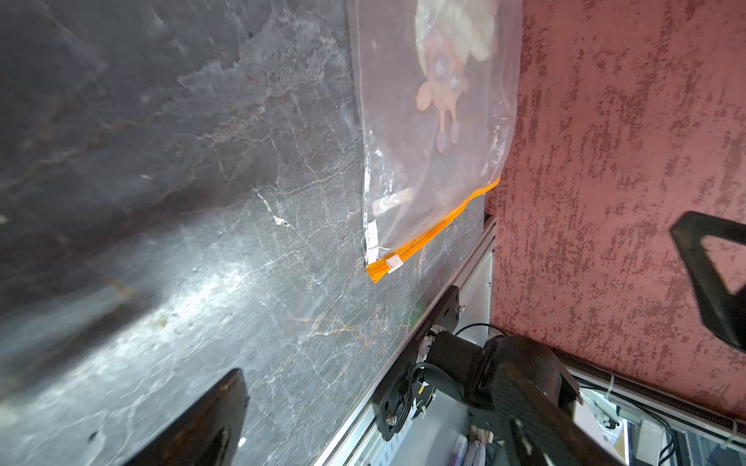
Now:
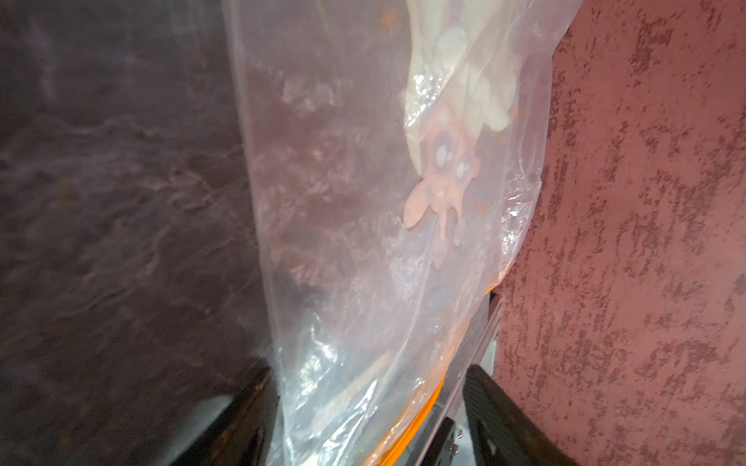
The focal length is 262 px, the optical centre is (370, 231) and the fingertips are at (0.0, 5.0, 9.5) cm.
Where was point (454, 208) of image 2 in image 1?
[450, 111]
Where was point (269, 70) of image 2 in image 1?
out of view
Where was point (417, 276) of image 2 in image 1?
[425, 151]
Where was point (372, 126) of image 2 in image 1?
[397, 33]
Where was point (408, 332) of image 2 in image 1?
[421, 180]
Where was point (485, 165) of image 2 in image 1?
[472, 85]
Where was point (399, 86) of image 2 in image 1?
[411, 11]
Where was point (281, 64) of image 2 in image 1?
out of view
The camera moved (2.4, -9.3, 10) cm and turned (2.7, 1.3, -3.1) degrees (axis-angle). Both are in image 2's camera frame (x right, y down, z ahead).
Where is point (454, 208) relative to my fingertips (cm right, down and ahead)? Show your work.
Same point in image 1: (450, 111)
Lens distortion: small, but non-square pixels can throw off triangulation
Depth by eye ~ 20.3 cm
Right of the camera = (x - centre x) * depth / focal length = (454 - 370) * 20.3 / 262 = 6.5 cm
Down from the camera = (y - centre y) * depth / focal length = (208 - 231) * 20.3 / 262 = -1.8 cm
From the fingertips = (right, down, depth) - fingertips = (6.5, -1.8, 20.3) - (0.0, 5.0, 9.5) = (6.5, -6.8, 10.8) cm
Is that point where the fingertips would close? no
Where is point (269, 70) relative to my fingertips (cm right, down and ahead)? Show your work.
Same point in image 1: out of view, so can't triangulate
Depth by eye ~ 7.8 cm
Right of the camera ~ -3.0 cm
Down from the camera ~ -4.5 cm
From the fingertips = (right, down, depth) - fingertips = (-3.0, -4.5, 7.8) - (0.0, 5.0, 9.5) = (-3.0, -9.5, -1.7) cm
Is that point where the fingertips would close? no
